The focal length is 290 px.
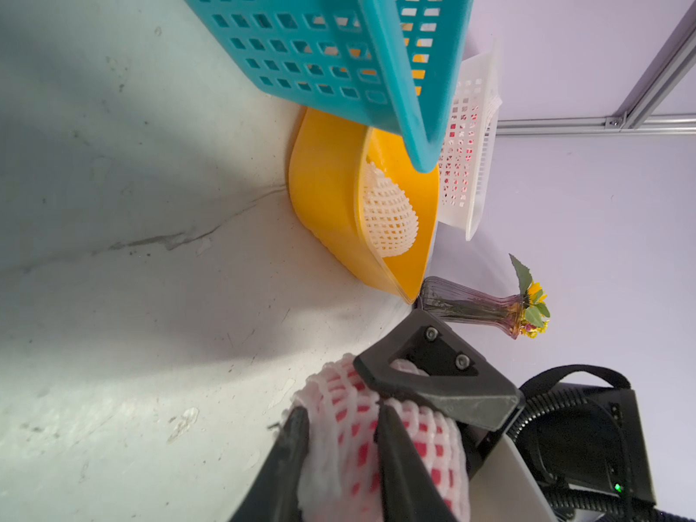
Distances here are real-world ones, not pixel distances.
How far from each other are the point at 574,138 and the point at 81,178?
0.961 metres

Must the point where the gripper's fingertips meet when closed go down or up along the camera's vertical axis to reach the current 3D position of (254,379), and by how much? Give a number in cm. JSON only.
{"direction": "down", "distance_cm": 3.1}

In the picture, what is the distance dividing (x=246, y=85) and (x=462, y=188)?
0.356 metres

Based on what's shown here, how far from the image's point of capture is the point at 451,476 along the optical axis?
0.333 feet

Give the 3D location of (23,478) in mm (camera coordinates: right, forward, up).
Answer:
(-118, 106, -74)

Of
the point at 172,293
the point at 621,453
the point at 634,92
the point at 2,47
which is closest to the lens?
the point at 2,47

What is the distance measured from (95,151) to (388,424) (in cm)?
13.6

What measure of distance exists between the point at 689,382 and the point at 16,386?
1.028m

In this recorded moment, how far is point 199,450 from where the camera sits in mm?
176

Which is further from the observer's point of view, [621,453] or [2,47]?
[621,453]

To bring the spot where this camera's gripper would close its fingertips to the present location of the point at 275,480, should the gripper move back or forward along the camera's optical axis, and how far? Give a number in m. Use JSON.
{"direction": "back", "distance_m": 0.031}

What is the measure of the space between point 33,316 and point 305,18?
0.136m

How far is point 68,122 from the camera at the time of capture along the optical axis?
10.1 cm

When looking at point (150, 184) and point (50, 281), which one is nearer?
point (50, 281)

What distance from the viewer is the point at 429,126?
15.3 centimetres

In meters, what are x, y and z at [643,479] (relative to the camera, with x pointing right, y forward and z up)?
(0.164, 0.165, -0.113)

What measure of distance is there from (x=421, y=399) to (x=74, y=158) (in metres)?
0.155

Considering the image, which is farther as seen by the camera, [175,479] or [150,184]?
[175,479]

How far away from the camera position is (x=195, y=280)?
0.156 m

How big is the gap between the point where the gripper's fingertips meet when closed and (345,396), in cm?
0.8

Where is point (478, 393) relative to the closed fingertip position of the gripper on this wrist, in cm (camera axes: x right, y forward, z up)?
(5.8, 3.6, -0.6)

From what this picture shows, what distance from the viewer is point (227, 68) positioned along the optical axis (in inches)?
5.98

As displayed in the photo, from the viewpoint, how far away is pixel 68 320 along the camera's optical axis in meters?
0.111

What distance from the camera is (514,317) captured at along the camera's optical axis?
25.06 inches

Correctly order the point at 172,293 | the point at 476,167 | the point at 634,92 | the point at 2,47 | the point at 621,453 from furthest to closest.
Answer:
the point at 634,92, the point at 476,167, the point at 621,453, the point at 172,293, the point at 2,47

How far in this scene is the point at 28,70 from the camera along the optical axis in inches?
3.57

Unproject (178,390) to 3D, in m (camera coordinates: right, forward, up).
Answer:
(-0.091, 0.158, -0.065)
